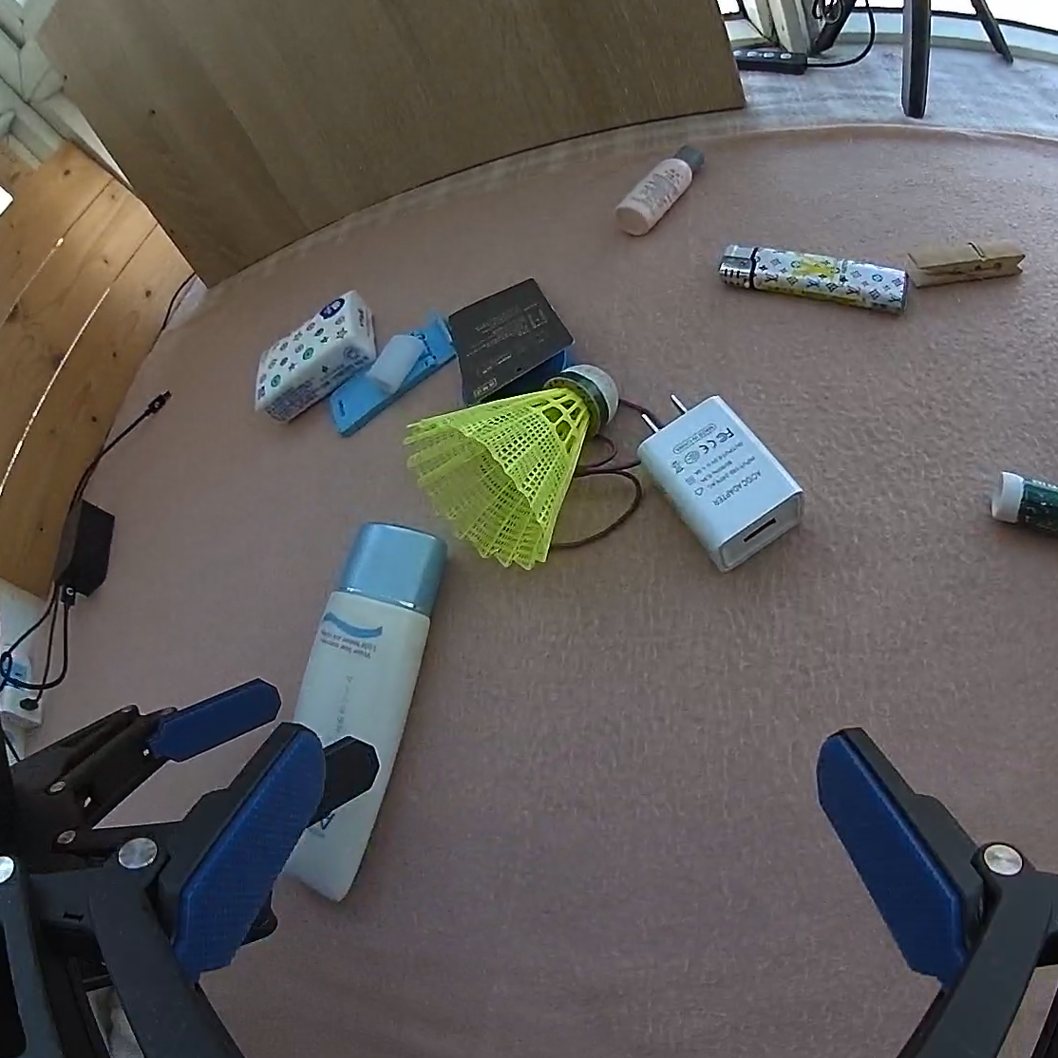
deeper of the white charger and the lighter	The lighter
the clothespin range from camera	179 mm
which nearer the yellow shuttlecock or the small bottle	The yellow shuttlecock
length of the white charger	50 mm
